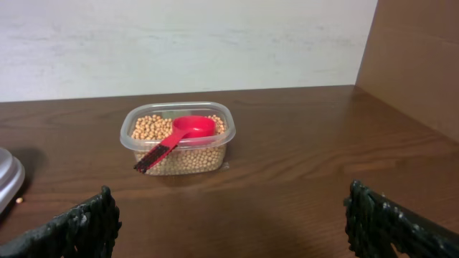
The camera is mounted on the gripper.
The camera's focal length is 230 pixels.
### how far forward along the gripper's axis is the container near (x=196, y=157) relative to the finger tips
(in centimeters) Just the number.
20.4

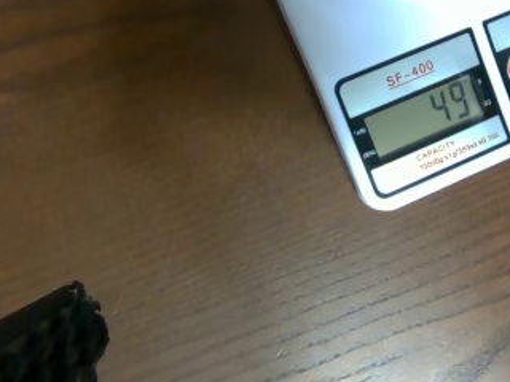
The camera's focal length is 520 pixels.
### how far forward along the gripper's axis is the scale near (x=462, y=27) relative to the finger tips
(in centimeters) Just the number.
15.7

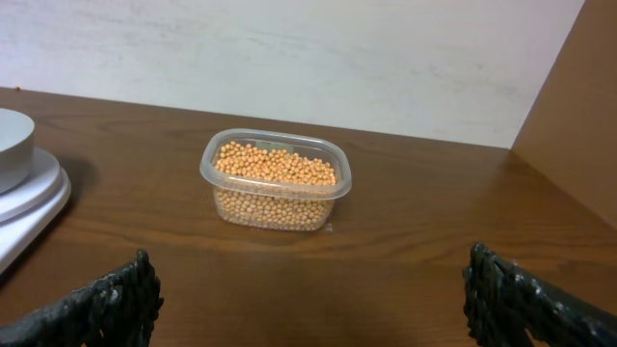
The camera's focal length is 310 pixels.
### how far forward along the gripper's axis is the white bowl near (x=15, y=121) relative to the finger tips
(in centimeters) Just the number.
22.5

